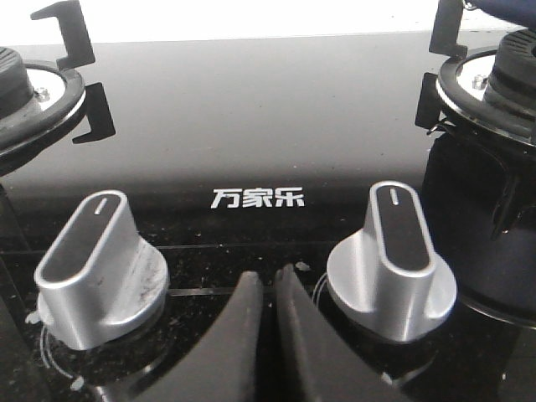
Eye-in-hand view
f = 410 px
Input: I want to know how far the silver knob seen at (x=389, y=280) is from the camera. Reply in plain English.
Output: It's 4.8 inches away.
Input: For a 0.7 inches opening, is the silver knob seen at (x=389, y=280) narrow enough?
Output: No
